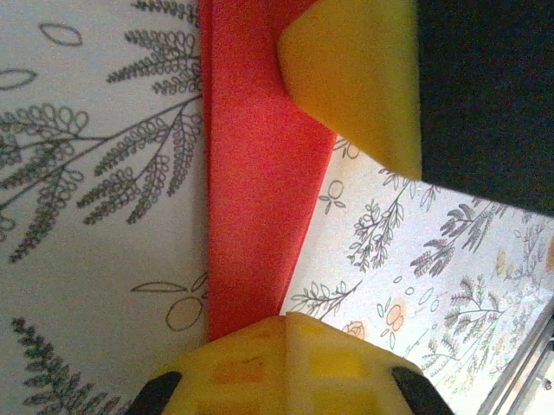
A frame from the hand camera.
Input: Estimate how far the point at (266, 196) lies from the point at (320, 291) in the physical scene.
Output: 1.5 inches
Input: Estimate how far the point at (43, 322) lies from the paper at (255, 173) in the physical scene.
Output: 2.0 inches
Input: Estimate how far the point at (196, 330) lies from the point at (235, 210) in the physical scene.
Output: 1.2 inches
Input: Estimate how far the point at (252, 274) lies from the point at (408, 35) in the physical scene.
Output: 2.4 inches
Input: Estimate the distance between the camera and the paper at (255, 173).
Output: 3.1 inches
Input: Compute the depth of the point at (235, 210) in camera coordinates.
Output: 3.0 inches
